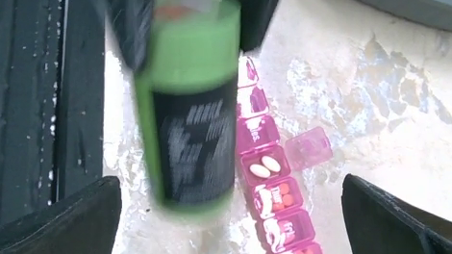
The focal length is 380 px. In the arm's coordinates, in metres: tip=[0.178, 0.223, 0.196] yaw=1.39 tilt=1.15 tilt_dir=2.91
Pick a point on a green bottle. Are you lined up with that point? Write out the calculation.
Green bottle: pixel (187, 82)
Where the gripper would land if lowered straight down: (222, 197)
Gap right in the image ~ -0.019 m
Gap up in the image ~ 0.038 m
Image right, in the arm's axes = (cos(yaw), sin(yaw)) = (cos(1.39), sin(1.39)) = (0.180, 0.984)
Image up, in the arm's axes = (-sin(yaw), cos(yaw)) = (-0.984, 0.180)
Move = gap right * image right + gap up * image up = -0.019 * (0.180, 0.984) + 0.038 * (-0.984, 0.180) = (-0.041, -0.012) m
Target = tip + move = (0.178, 0.223) + (-0.041, -0.012) = (0.137, 0.211) m
Length of the move = sqrt((-0.041)**2 + (-0.012)**2) = 0.043 m
Lined up (within 0.02 m)? 0.043 >= 0.02, so no
